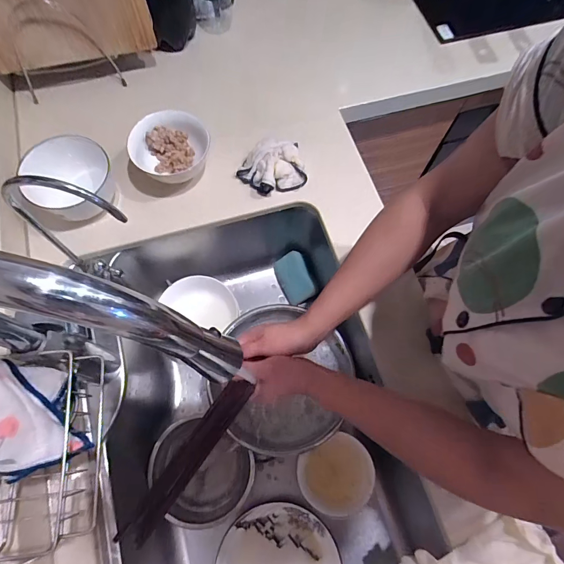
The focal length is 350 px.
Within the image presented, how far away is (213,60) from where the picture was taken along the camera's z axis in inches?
31.12

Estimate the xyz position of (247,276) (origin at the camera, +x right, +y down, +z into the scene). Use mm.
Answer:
(-73, -10, 750)

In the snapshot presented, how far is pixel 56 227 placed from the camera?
55.9cm

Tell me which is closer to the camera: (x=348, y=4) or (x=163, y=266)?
(x=163, y=266)

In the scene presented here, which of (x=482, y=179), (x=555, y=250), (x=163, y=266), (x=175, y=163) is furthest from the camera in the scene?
(x=163, y=266)

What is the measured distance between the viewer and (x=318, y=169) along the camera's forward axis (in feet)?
2.340

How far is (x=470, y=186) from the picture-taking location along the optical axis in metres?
0.368

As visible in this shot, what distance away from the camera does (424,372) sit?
0.497 meters

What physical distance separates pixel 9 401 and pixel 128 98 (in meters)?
0.622

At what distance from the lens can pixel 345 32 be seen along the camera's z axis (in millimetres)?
830

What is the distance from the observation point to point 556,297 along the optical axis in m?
0.243

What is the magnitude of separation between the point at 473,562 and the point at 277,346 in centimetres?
34.9

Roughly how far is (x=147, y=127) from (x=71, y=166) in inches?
5.35

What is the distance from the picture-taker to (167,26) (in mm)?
683

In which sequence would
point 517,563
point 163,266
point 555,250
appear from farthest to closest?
1. point 163,266
2. point 517,563
3. point 555,250

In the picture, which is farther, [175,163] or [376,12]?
[376,12]

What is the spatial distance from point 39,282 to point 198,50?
751 millimetres

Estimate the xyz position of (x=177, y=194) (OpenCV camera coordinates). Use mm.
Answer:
(-175, -145, 604)

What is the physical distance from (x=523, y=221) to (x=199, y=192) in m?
0.481

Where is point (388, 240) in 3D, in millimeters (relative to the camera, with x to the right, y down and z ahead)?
(122, -46, 408)

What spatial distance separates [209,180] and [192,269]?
0.188 meters

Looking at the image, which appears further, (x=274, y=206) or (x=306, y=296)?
(x=306, y=296)

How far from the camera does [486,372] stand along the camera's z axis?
11.76 inches
